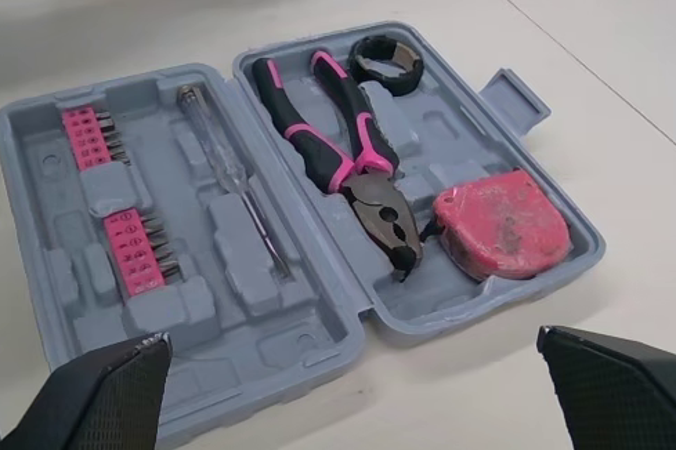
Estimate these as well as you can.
Q1. which is deeper the small black tape roll or the pink tape measure
Reply in plain English.
A1. the small black tape roll

Q2. Tell me the distance between the camera and the pink-and-black pliers. Reply in plain English.
A2. The camera is 27.3 centimeters from the pink-and-black pliers.

Q3. Please work out how wide the pink tape measure is. Reply in plain English.
A3. 5.9 centimeters or so.

